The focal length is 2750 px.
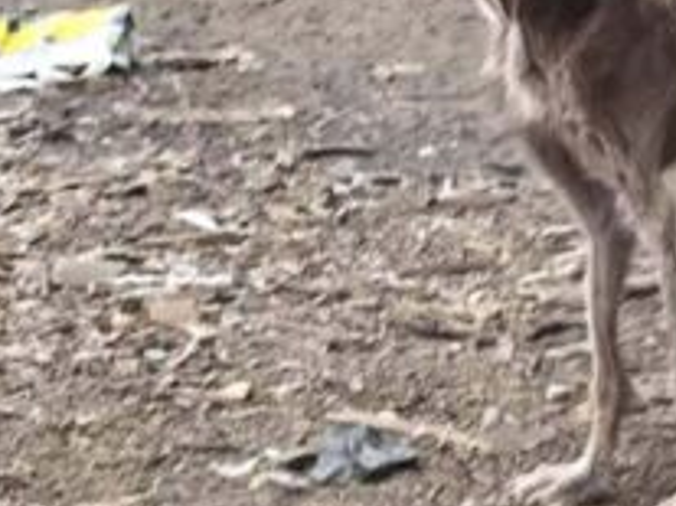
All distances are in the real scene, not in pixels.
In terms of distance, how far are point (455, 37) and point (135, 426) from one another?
9.95 feet

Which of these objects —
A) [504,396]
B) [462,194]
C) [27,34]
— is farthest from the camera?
[27,34]

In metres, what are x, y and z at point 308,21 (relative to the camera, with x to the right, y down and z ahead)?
(-0.10, -0.76, 9.08)

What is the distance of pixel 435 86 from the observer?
8.33 m

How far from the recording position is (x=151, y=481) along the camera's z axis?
586 cm

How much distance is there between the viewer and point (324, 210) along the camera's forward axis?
7348 millimetres

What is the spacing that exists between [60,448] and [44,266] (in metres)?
1.09

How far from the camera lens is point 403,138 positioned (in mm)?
7880

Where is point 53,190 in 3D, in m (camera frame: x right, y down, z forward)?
(-0.77, -0.17, 7.54)

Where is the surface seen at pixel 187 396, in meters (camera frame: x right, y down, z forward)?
(-0.34, 0.32, 6.27)

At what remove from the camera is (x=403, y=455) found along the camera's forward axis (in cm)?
590

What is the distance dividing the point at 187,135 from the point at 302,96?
18.7 inches

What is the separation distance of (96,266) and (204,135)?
1.02 meters

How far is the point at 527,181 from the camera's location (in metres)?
7.47

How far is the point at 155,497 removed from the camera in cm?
579

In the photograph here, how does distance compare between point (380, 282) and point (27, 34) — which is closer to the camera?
point (380, 282)

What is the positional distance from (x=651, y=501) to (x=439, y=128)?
2474mm

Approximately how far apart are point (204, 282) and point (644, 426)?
4.50 feet

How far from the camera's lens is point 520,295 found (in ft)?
22.1

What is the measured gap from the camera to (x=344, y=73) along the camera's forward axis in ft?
27.9

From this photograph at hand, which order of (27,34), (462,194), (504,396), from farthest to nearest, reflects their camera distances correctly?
(27,34) → (462,194) → (504,396)

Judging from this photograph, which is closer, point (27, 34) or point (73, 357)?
point (73, 357)
